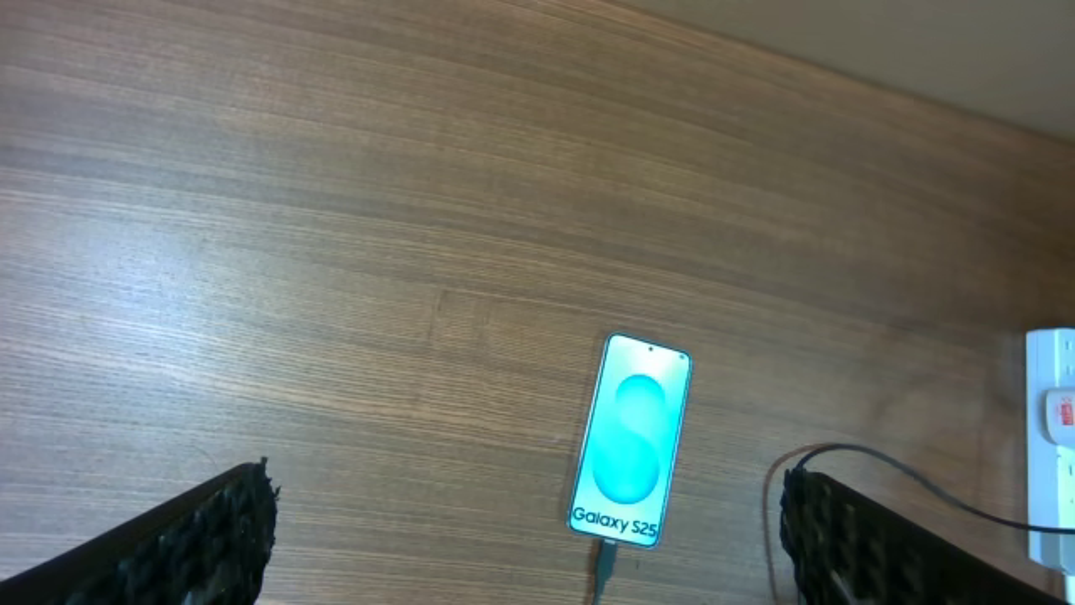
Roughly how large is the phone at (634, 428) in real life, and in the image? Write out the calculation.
True span ≈ 14.5 cm
Opposite edges: (611, 538), (652, 344)
Span in the image = √((652 − 611)² + (538 − 344)²) = 198 px
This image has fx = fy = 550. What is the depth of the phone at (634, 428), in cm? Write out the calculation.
Depth = focal length × true span / span in the image = 550 × 14.5 / 198 = 40.3 cm
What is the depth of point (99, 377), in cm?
34.8
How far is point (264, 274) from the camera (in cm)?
38.1
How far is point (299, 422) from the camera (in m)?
0.367
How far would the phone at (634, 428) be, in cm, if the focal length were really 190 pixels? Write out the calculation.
Depth = focal length × true span / span in the image = 190 × 14.5 / 198 = 13.9 cm
